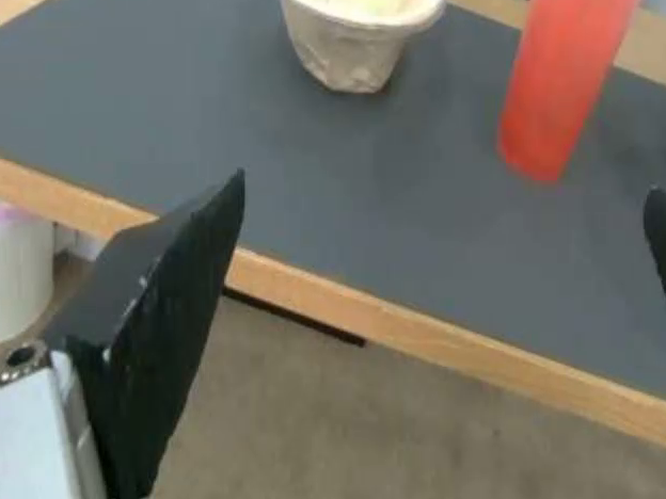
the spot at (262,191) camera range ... 0.31 metres
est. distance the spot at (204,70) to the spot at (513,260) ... 0.24 metres
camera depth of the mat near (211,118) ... 0.35 metres
